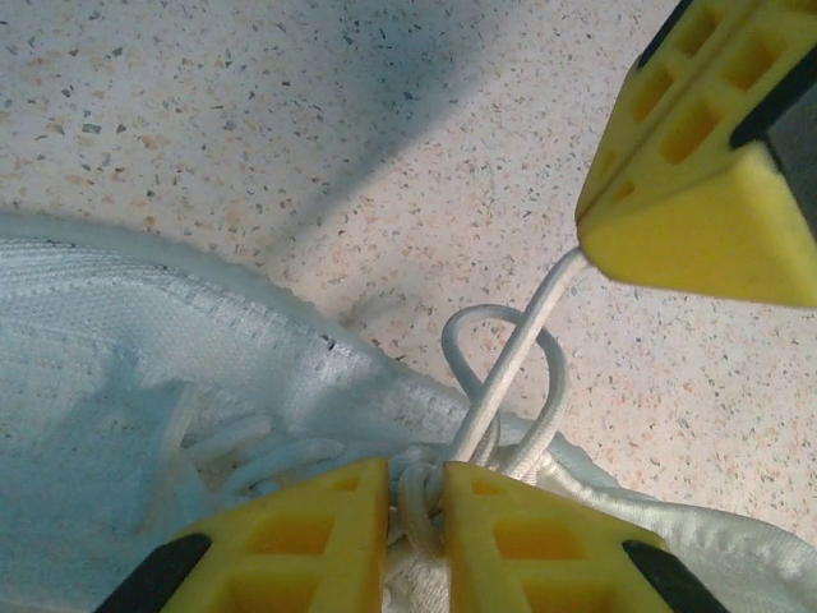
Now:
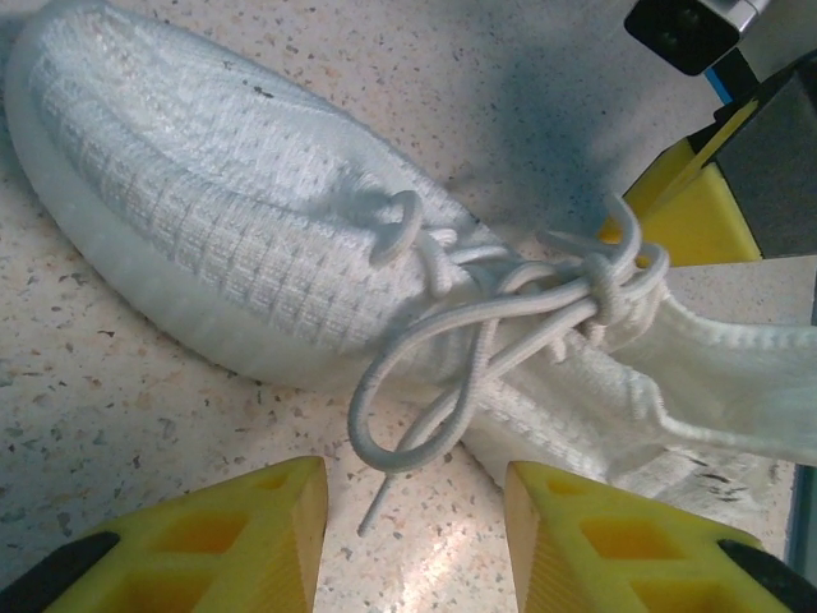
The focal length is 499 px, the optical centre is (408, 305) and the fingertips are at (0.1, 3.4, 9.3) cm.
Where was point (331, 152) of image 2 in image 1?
[97, 336]
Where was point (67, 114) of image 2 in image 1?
out of view
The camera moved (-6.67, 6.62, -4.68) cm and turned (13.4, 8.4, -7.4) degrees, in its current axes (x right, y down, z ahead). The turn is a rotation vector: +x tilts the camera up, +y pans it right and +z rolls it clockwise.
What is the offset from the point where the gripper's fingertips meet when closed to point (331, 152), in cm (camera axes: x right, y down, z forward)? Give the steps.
Match in image 1: (97, 336)
Lens distortion: small
Corrected for the turn = (97, 336) rotated by (-13.4, -8.4, 7.4) degrees = (-40, 415)
Parallax in x = -40 − 331 = -371 px
Pixels from centre = -40 − 408 = -448 px
Depth = (focal length × move right − pixels from centre × move ahead) / parallax = (499 × (-6.67) − (-448) × (-4.68)) / (-371) = (-3328.33 − 2096.64) / (-371) = -5424.97 / (-371) = 14.6 cm
Right of the camera = (x − centre x) × depth / focal length = (331 − 408) × 14.6 / 499 = -2.3 cm
Down from the camera = (y − centre y) × depth / focal length = (152 − 305) × 14.6 / 499 = -4.5 cm
From the fingertips = (right, down, depth) − fingertips = (-2.3, -4.5, 14.6) − (0.1, 3.4, 9.3) = (-2.4, -7.9, 5.3) cm
If I closed now, would that point be between the fingertips? no
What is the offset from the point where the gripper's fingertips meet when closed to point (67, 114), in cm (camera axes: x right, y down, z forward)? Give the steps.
Match in image 1: out of view, so can't triangulate
Estimated depth ≈ 10.3 cm
Right of the camera ≈ -7.2 cm
Down from the camera ≈ -4.0 cm
From the fingertips = (right, down, depth) − fingertips = (-7.2, -4.0, 10.3) − (0.1, 3.4, 9.3) = (-7.3, -7.4, 1.0) cm
If I closed now, would that point be between the fingertips? no
